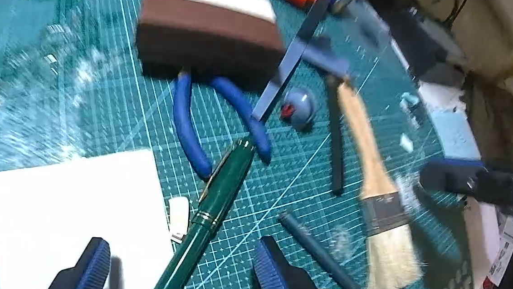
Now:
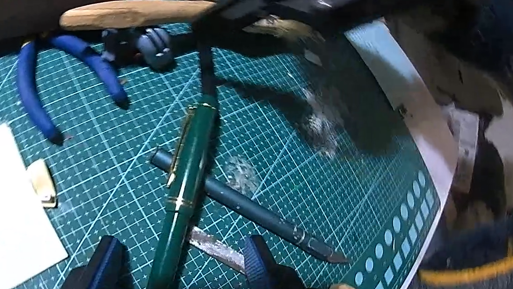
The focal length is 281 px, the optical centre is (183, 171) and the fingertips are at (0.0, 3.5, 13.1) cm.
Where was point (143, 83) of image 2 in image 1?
[282, 142]
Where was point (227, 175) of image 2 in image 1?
[332, 240]
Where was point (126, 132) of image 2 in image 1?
[265, 185]
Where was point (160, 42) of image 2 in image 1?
[306, 111]
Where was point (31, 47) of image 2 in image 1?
[189, 80]
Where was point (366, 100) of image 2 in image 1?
[438, 190]
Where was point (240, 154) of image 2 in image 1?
[344, 223]
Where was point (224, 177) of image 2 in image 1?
[329, 241]
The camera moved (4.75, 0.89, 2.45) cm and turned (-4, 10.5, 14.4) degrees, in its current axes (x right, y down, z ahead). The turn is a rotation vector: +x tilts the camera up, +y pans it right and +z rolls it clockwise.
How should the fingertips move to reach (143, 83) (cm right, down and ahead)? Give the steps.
Match in image 1: (282, 142)
Lens distortion: too large to triangulate
Estimated depth ≈ 15.6 cm
Right of the camera ≈ -2.3 cm
Down from the camera ≈ -5.1 cm
From the fingertips = (right, down, depth) − fingertips = (-2.3, -5.1, 15.6) − (0.0, 3.5, 13.1) = (-2.3, -8.6, 2.5) cm
Is that point where the fingertips would close? no
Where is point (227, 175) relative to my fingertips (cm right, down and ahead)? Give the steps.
Match in image 1: (332, 240)
Lens distortion: too large to triangulate
Estimated depth ≈ 15.0 cm
Right of the camera = (x − centre x) × depth / focal length = (227 − 183) × 15.0 / 281 = 2.3 cm
Down from the camera = (y − centre y) × depth / focal length = (175 − 171) × 15.0 / 281 = 0.2 cm
From the fingertips = (right, down, depth) − fingertips = (2.3, 0.2, 15.0) − (0.0, 3.5, 13.1) = (2.3, -3.3, 1.9) cm
Is that point where the fingertips would close? no
